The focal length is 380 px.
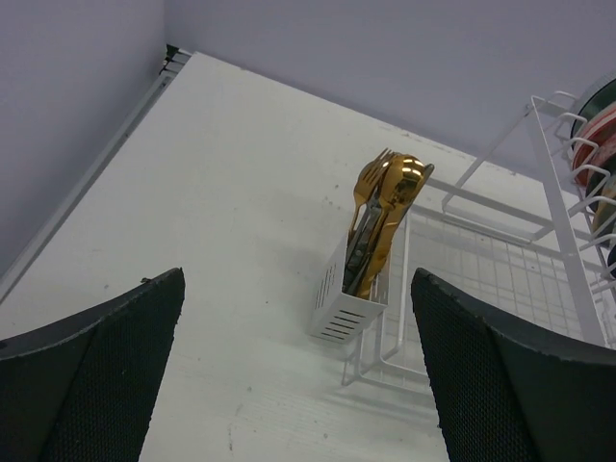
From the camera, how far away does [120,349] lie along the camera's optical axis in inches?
4.16

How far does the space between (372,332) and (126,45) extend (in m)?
0.55

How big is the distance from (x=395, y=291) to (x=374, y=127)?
33.6 centimetres

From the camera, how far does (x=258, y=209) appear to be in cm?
52.4

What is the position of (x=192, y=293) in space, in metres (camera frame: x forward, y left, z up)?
(0.433, 0.141, -0.068)

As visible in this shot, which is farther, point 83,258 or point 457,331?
point 83,258

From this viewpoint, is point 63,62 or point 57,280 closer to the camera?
point 57,280

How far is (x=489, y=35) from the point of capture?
0.57m

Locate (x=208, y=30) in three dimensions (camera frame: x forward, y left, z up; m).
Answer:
(0.652, 0.186, 0.357)

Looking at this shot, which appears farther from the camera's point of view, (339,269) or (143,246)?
(143,246)

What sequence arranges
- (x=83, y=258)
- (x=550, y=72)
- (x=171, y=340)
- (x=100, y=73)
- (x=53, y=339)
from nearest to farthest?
(x=53, y=339)
(x=171, y=340)
(x=83, y=258)
(x=100, y=73)
(x=550, y=72)

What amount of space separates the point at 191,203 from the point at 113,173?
0.11 m

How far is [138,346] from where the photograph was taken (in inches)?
4.54

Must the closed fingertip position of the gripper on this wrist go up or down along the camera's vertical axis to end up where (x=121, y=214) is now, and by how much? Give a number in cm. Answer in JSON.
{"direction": "up", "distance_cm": 4.9}

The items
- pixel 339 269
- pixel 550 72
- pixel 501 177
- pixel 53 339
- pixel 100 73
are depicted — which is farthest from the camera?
pixel 501 177

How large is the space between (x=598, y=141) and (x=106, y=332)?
0.39 metres

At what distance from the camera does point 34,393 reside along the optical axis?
0.07 m

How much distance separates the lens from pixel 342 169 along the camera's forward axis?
24.13 inches

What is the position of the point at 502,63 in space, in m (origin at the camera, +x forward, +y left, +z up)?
(0.603, -0.307, 0.278)

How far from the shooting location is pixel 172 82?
2.028 feet

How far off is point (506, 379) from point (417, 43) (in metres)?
0.64

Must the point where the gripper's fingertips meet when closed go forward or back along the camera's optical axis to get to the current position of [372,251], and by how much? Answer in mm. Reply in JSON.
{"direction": "forward", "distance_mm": 244}

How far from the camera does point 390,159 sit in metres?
0.36

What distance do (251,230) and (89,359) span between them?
0.41 m

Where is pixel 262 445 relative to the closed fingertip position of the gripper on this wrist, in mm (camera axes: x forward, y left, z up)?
(220, 43, -184)

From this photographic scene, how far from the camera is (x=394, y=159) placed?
35.8 cm

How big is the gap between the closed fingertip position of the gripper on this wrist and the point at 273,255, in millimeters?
346
